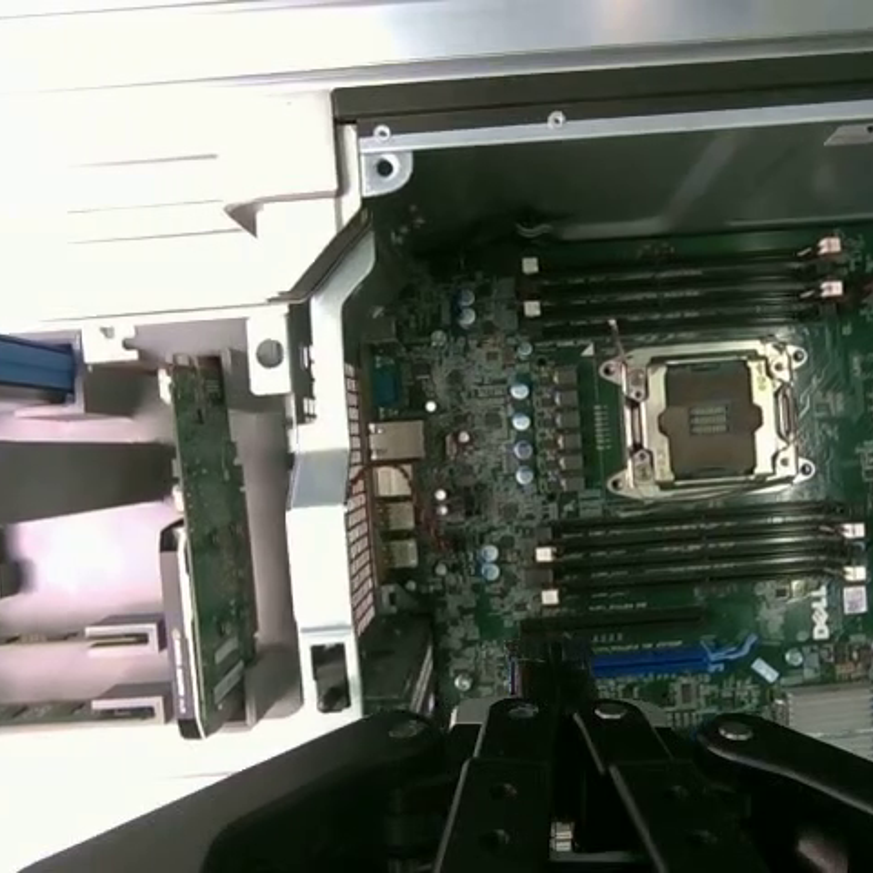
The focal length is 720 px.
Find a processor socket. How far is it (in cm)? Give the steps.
Location: (708, 404)
Endpoints: (624, 425), (793, 414)
Size in pixels = sqrt((793 - 624)^2 + (425 - 414)^2) = 169 px
True size ≈ 8.3 cm
Distance from the camera = focal length * true size / size in pixels = 720 * 8.3 / 169 = 35.4 cm
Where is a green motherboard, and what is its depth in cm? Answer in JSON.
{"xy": [813, 592], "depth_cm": 35.5}
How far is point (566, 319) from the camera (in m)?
0.352
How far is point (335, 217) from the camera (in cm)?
20.6
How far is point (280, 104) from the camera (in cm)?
20.3
